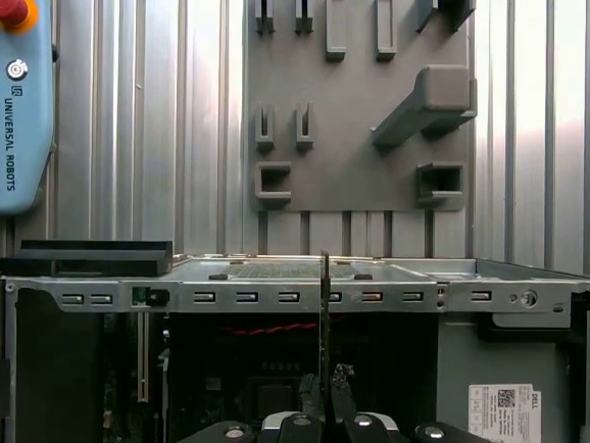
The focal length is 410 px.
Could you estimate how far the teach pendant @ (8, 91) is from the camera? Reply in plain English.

The teach pendant @ (8, 91) appears at a camera distance of 34.4 cm.

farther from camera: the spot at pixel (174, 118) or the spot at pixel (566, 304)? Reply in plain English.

Of the spot at pixel (174, 118) and the spot at pixel (566, 304), the more remote from the camera is the spot at pixel (174, 118).

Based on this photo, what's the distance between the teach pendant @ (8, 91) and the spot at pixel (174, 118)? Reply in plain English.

The actual distance between the teach pendant @ (8, 91) and the spot at pixel (174, 118) is close to 13.6 cm.

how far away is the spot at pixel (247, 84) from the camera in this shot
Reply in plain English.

Relative to the camera, the spot at pixel (247, 84) sits at a depth of 37.8 cm.

